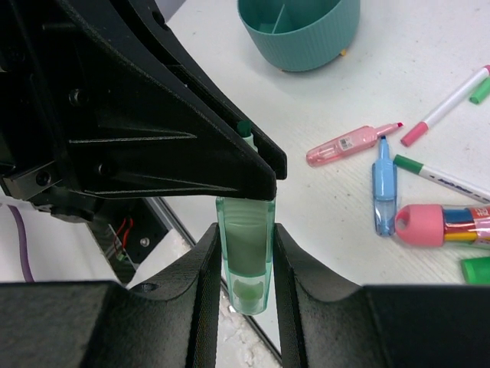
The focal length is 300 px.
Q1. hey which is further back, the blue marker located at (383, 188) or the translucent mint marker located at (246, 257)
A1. The blue marker.

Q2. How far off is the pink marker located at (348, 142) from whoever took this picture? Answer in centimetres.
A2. 36.5 centimetres.

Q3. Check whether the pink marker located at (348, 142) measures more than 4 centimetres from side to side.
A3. No.

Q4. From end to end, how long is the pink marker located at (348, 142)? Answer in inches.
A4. 4.7 inches.

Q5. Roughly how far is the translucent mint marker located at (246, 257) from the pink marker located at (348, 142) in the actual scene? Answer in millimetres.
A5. 273 millimetres.

